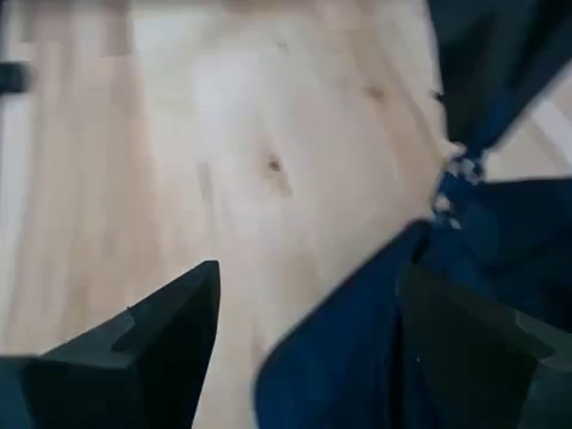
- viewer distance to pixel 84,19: 32.1 cm
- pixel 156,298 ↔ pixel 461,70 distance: 10.0 cm
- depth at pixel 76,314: 21.2 cm
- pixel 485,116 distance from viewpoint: 10.3 cm
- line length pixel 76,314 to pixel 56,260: 3.6 cm
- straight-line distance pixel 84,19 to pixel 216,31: 11.2 cm
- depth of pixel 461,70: 10.9 cm
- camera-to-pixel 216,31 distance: 33.6 cm
